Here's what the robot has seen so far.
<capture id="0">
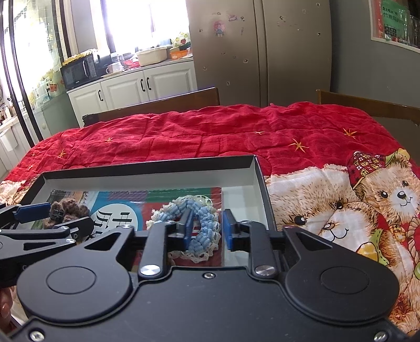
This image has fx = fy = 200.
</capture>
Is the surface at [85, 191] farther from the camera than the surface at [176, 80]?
No.
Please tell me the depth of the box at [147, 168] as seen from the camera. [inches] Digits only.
8.5
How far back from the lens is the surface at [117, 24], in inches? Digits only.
60.5
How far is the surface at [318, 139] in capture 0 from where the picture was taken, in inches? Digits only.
10.8
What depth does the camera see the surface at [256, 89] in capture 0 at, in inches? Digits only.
45.3
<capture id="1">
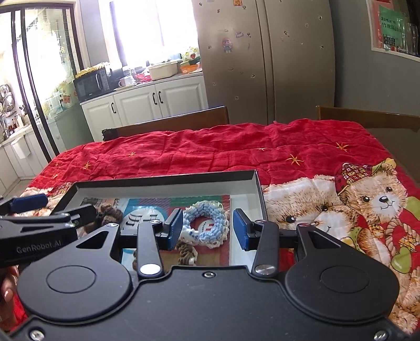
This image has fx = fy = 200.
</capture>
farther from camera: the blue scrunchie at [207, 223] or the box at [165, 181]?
box
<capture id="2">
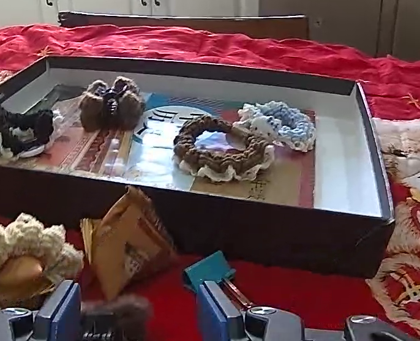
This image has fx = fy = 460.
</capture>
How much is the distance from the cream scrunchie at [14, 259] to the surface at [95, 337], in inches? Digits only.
2.2
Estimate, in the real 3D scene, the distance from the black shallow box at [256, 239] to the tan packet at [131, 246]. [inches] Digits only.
2.7
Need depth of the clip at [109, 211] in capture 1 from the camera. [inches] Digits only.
9.3
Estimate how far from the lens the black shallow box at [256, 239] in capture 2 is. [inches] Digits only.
9.7
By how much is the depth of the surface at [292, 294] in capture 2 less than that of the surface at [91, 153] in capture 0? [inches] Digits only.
3.9
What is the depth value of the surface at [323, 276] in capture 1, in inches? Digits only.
1.8
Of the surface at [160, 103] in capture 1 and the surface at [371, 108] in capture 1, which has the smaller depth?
surface at [371, 108] in capture 1
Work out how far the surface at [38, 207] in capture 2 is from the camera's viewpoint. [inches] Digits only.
10.7
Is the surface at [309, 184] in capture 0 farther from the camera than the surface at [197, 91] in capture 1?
No.
